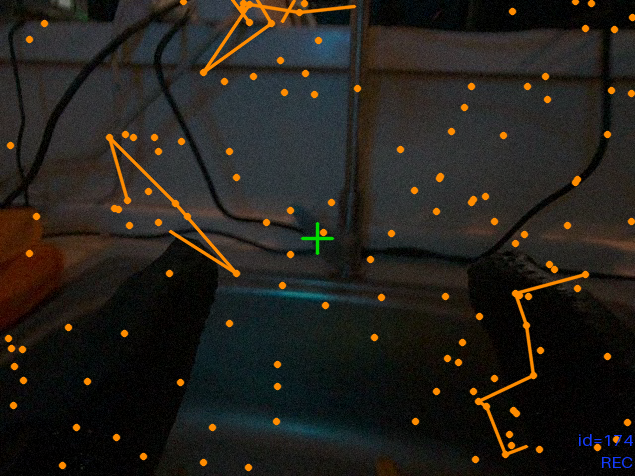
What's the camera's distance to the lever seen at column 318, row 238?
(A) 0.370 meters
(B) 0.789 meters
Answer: (A)
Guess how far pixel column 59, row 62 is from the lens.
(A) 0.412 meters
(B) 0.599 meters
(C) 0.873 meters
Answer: (A)
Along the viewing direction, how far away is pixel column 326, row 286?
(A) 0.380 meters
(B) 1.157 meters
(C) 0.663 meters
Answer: (A)
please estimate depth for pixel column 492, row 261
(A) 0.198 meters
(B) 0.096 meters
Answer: (B)
